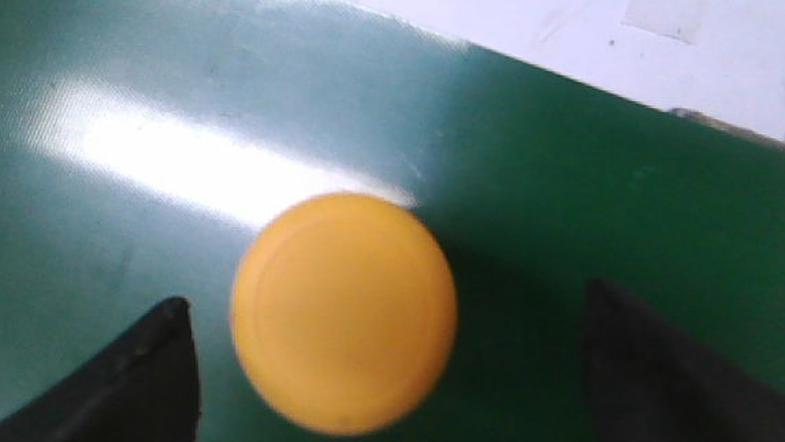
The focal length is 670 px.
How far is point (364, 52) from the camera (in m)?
0.19
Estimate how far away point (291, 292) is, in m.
0.12
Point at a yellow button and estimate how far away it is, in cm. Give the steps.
Position in the image: (343, 318)
Edges: (343, 195), (343, 434)
Span in the image = 434 - 195 = 239 px
Actual span ≈ 4.2 cm
Depth = focal length * actual span / span in the image = 670 * 4.2 / 239 = 11.8 cm
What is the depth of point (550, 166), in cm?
18.9
